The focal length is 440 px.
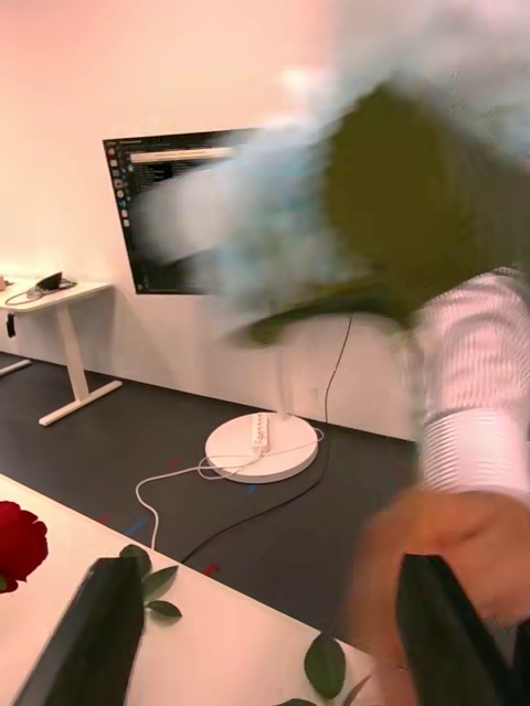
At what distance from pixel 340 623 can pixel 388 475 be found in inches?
27.92

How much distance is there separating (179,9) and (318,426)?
199.3 centimetres

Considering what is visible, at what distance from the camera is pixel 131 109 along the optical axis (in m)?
2.108

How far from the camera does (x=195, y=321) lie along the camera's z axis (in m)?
2.452

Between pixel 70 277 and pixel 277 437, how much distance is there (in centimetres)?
180.7

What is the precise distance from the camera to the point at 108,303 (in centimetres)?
279.2

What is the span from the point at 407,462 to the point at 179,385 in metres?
1.454

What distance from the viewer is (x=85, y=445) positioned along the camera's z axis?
2319 mm

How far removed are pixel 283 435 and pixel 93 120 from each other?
1907 mm

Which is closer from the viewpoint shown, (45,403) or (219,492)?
(219,492)

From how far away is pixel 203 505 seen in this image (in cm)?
179.7

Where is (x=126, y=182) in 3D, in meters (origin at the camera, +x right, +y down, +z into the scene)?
(-0.526, -0.682, 1.707)

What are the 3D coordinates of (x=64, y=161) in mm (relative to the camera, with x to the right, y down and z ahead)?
(-1124, -1115, 2482)

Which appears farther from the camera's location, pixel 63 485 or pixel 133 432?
pixel 133 432

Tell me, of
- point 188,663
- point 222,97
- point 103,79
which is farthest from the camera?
point 103,79

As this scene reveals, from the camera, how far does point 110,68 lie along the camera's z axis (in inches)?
81.77

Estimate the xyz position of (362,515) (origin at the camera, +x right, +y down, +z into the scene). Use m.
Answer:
(0.394, 0.617, 1.654)

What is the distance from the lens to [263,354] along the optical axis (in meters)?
2.295

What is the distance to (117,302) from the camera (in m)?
2.741

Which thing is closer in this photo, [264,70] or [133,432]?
[264,70]

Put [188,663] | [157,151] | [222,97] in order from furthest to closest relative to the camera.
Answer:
[222,97] → [157,151] → [188,663]

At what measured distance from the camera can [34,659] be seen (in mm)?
484

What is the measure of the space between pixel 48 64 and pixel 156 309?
1.390 meters
